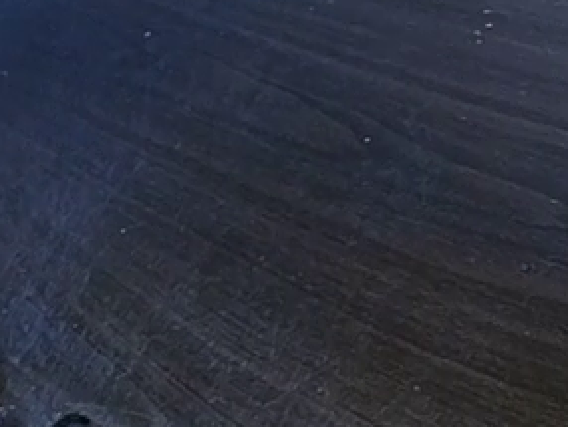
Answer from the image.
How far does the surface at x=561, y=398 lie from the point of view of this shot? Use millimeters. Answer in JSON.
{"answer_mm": 260}
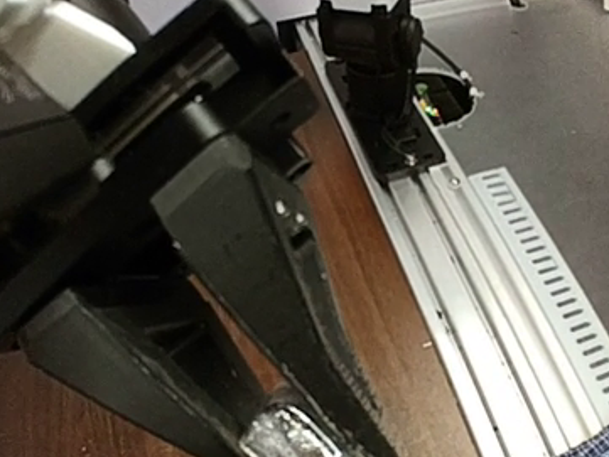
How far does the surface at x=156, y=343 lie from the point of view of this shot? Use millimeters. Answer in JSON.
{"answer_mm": 119}
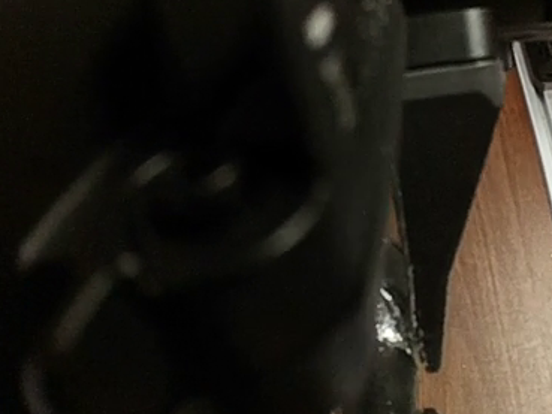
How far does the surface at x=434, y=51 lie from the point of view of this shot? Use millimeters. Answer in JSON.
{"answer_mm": 77}
